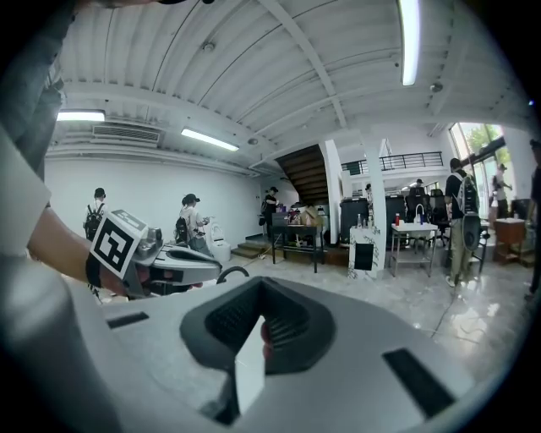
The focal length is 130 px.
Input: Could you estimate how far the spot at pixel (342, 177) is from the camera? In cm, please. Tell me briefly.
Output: The depth of the spot at pixel (342, 177) is 340.3 cm.
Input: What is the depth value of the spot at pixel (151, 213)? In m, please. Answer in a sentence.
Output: The spot at pixel (151, 213) appears at a camera distance of 2.217 m.
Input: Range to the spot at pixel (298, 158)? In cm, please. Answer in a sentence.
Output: From the lens, the spot at pixel (298, 158) is about 344.0 cm away.
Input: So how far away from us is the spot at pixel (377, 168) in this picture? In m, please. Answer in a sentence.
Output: The spot at pixel (377, 168) is at a depth of 1.811 m.
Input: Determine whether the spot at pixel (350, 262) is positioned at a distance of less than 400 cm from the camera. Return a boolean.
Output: True
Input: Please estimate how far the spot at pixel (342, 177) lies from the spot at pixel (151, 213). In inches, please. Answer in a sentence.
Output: In the real scene, the spot at pixel (342, 177) and the spot at pixel (151, 213) are separated by 197.7 in, point to point.
